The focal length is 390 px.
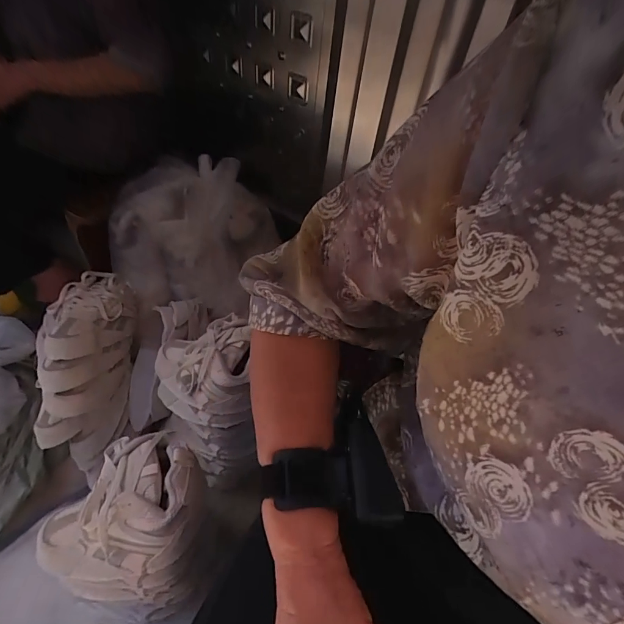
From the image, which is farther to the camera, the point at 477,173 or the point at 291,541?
the point at 291,541

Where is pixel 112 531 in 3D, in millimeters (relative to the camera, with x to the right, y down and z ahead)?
(-217, 238, 418)

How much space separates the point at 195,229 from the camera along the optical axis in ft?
2.741

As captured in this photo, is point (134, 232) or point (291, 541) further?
point (134, 232)

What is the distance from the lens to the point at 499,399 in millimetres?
193

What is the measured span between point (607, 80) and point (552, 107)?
17 mm

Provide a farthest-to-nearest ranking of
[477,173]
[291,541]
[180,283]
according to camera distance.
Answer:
[180,283] > [291,541] > [477,173]

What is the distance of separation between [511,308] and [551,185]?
0.170 ft

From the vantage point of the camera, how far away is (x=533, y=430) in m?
0.185

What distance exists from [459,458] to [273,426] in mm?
118

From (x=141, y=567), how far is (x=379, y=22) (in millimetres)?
691

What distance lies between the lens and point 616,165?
0.140m

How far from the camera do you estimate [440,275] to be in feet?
0.720

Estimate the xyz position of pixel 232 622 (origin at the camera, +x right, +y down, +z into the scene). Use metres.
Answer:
(-0.073, 0.287, 0.357)

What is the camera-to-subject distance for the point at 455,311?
186 millimetres

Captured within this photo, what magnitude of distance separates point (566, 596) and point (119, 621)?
68.0 centimetres

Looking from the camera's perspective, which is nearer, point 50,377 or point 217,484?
point 50,377

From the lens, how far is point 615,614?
169mm

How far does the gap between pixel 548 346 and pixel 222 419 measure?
1.482ft

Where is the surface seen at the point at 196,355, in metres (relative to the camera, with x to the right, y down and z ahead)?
(-0.158, 0.059, 0.529)

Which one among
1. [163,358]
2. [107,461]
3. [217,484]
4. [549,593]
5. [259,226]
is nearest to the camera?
[549,593]

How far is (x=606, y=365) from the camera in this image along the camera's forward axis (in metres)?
0.160

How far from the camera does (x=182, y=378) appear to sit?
1.842ft
